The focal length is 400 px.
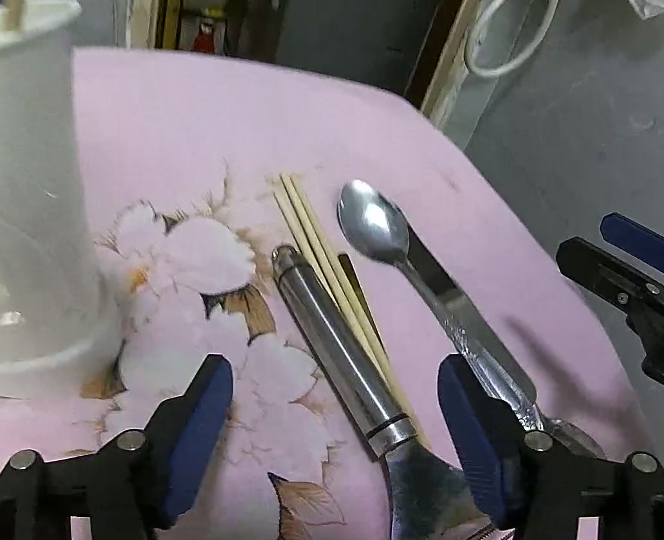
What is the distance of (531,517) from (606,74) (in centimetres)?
84.5

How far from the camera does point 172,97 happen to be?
0.28 metres

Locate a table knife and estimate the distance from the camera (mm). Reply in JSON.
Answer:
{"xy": [470, 320], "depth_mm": 203}

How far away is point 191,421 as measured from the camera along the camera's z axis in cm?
8.6

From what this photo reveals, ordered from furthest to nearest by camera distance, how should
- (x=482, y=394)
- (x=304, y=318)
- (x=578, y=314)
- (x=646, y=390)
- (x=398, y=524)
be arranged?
(x=646, y=390), (x=578, y=314), (x=304, y=318), (x=398, y=524), (x=482, y=394)

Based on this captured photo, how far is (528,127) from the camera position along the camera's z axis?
31.31 inches

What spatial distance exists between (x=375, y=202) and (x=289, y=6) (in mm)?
989

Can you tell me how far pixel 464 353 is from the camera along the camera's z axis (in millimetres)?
187

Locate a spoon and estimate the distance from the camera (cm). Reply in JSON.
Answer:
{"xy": [375, 226], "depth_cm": 22.2}

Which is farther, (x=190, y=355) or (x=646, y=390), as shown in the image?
(x=646, y=390)

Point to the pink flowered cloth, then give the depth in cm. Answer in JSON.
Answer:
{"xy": [175, 136], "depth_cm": 24.7}

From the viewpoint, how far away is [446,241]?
0.812 ft

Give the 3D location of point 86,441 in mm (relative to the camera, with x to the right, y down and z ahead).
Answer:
(-89, 63, 114)

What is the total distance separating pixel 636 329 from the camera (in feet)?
0.41

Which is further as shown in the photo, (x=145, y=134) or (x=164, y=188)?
(x=145, y=134)

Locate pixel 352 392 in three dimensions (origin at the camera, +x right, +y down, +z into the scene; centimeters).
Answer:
(0.8, 4.9, 15.3)

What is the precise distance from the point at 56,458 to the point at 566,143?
0.91m

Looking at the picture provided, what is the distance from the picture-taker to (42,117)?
0.07 m

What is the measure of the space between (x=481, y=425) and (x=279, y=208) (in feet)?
0.58

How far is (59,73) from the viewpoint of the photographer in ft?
0.21

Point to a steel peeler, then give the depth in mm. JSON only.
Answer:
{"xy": [349, 362], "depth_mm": 160}
